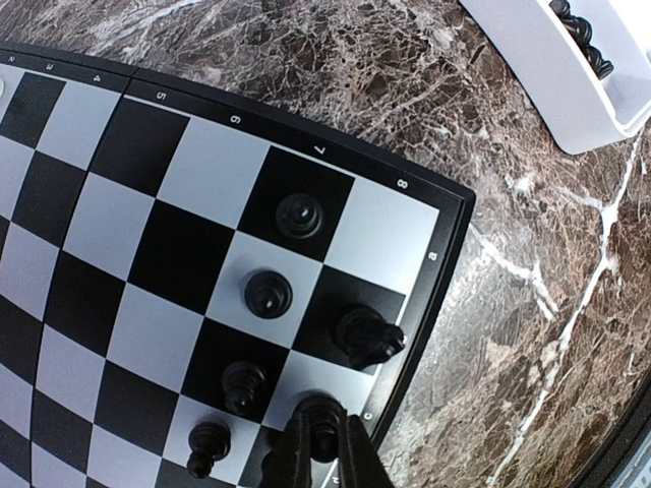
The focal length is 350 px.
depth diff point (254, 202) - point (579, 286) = -2.8cm
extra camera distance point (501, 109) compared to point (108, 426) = 3.3cm
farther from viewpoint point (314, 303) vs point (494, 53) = point (494, 53)
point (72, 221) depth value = 11.0cm
